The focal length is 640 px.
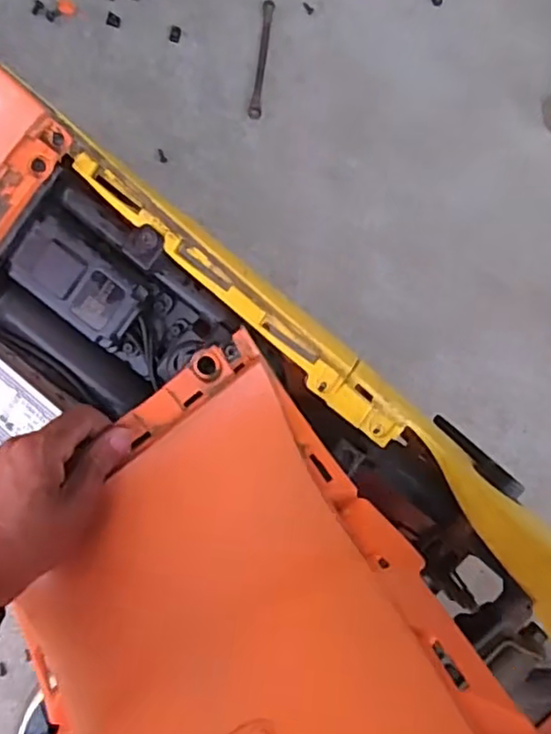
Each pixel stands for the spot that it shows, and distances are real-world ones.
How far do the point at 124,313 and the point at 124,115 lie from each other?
1.174ft

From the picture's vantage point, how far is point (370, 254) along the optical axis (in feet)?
2.397

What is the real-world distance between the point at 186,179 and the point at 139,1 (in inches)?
8.22

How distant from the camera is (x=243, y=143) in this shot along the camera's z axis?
2.409 feet

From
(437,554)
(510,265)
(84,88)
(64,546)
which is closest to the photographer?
(64,546)

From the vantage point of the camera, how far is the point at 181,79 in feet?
2.398

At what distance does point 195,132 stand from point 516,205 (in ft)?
1.312

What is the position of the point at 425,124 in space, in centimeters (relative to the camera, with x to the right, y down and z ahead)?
(18.3, -29.6, 76.9)

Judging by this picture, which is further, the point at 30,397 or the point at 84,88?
the point at 84,88

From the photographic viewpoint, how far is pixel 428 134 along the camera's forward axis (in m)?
0.772

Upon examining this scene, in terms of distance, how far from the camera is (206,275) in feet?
1.485

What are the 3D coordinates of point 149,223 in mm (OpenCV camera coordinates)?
(-89, -102, 450)

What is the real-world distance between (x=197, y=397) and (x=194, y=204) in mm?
368

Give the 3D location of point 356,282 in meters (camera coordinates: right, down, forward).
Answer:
(0.093, -0.098, 0.727)

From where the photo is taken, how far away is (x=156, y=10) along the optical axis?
727 mm

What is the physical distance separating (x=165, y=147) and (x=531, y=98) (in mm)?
445

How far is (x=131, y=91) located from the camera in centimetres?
72.5

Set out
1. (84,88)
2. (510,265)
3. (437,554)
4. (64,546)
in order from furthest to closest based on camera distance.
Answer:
(510,265) → (84,88) → (437,554) → (64,546)

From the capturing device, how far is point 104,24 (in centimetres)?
72.4

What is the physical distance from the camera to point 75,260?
466mm

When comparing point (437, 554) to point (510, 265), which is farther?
point (510, 265)

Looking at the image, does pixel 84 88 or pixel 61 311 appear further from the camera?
pixel 84 88

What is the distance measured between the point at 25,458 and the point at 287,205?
46.7 cm
